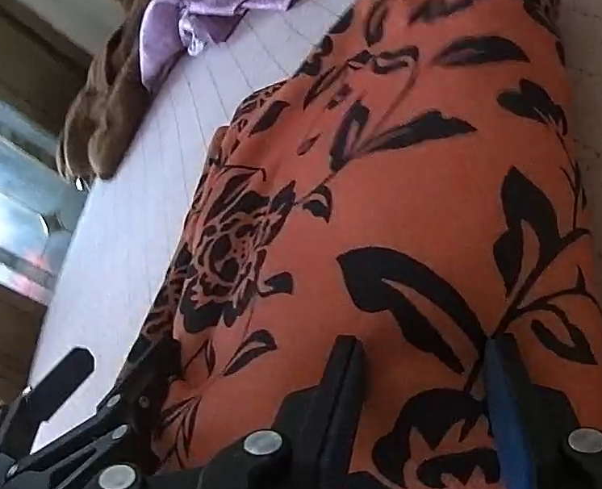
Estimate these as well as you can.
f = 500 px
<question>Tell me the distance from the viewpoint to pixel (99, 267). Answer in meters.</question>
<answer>0.555 m</answer>
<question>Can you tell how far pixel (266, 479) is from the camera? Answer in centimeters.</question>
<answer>7.4 cm</answer>
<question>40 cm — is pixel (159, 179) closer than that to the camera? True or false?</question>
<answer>false</answer>
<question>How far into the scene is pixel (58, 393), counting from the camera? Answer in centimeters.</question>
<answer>25.9 cm</answer>
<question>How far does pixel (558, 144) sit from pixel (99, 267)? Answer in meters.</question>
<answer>0.530 m</answer>
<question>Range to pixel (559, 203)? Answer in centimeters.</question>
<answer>12.9 cm</answer>
